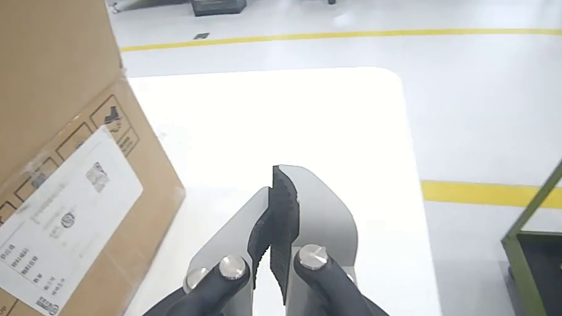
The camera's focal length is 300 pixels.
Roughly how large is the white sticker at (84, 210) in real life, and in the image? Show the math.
Actual size ≈ 13.2 cm
Endpoints: (8, 293), (128, 163)
Size in pixels = √((128 − 8)² + (293 − 163)²) = 177 px
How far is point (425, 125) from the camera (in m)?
1.336
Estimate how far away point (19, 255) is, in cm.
18.4
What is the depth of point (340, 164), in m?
0.371
